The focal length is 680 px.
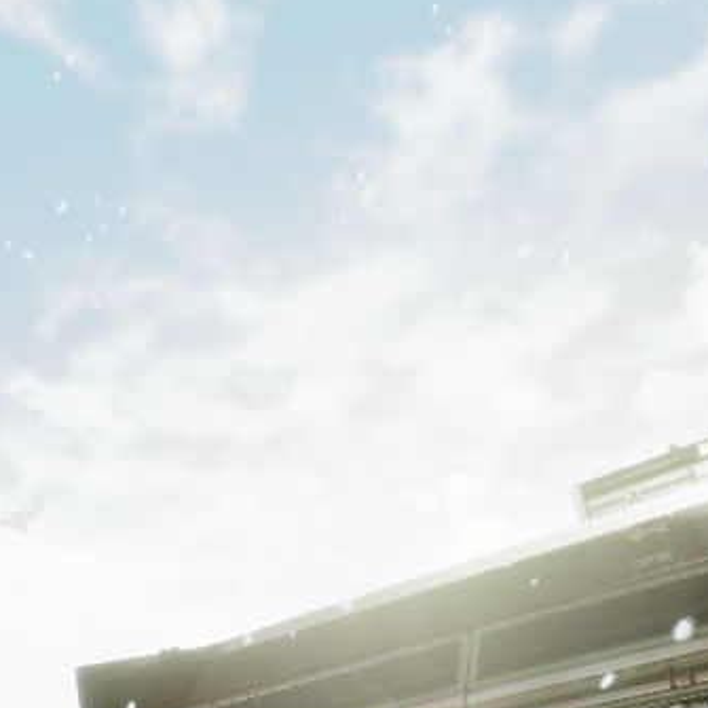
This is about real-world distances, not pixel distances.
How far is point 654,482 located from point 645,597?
2111 millimetres

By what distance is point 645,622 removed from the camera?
10813mm

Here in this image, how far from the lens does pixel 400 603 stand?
8.71 m

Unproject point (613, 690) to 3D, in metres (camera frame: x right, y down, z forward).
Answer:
(2.12, 2.77, 5.00)

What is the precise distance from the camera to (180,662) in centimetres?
1078

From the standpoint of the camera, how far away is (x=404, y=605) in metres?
8.61

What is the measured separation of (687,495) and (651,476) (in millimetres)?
2771

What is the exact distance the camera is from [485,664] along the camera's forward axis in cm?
1205

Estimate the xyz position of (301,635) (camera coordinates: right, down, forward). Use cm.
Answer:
(-77, 418, 936)

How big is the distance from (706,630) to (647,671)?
581 millimetres

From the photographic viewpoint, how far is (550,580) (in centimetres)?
741

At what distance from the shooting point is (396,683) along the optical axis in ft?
42.0

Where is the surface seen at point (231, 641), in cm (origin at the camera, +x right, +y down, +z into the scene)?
(-197, 471, 1036)

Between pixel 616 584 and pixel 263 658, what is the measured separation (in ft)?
17.3

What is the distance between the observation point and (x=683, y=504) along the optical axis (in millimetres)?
7534

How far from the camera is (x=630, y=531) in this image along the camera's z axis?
7467 millimetres

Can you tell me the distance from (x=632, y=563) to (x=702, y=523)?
0.87 meters
